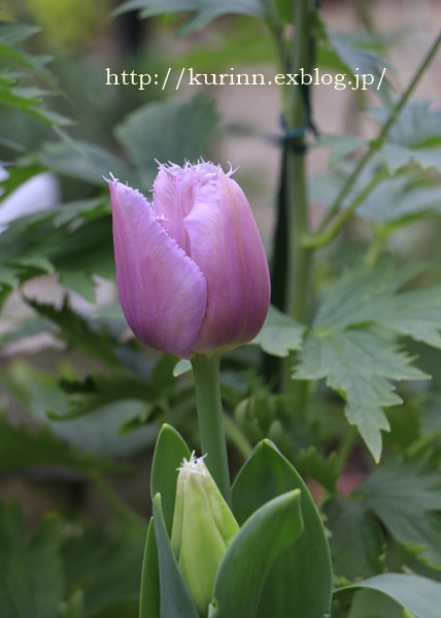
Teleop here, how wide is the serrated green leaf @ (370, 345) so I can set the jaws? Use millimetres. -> 73 millimetres
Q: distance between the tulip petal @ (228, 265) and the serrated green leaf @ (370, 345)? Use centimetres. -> 16.6 centimetres
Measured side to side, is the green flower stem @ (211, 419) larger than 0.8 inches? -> no
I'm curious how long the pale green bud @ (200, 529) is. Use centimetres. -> 5.1 centimetres
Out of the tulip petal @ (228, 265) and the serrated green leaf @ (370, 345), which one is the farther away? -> the serrated green leaf
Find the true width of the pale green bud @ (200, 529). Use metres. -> 0.021 metres
